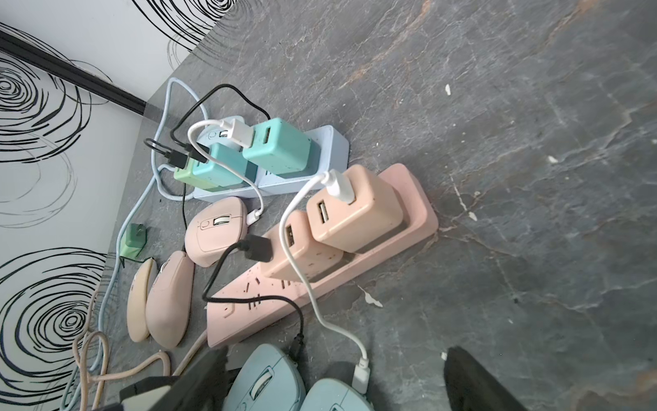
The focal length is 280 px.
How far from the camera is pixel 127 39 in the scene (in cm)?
65.3

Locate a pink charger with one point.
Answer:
(305,245)

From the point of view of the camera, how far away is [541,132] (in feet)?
0.499

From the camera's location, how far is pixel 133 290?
419 mm

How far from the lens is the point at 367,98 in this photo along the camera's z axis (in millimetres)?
246

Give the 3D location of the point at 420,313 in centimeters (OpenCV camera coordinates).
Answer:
(5.8, 6.3, 17.1)

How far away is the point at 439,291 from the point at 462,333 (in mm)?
24

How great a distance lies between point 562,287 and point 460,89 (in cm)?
13.0

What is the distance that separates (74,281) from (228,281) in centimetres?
58.3

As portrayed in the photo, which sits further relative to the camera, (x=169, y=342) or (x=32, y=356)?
(x=32, y=356)

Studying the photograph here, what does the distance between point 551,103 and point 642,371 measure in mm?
125

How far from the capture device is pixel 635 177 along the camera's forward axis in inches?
4.85

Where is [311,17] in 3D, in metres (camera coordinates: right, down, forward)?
(-0.020, -0.217, 0.342)

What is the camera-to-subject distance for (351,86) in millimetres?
263

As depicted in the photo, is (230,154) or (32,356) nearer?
(230,154)

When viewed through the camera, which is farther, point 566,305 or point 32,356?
point 32,356

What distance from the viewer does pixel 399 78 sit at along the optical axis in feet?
0.747

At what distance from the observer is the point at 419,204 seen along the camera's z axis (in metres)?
0.160
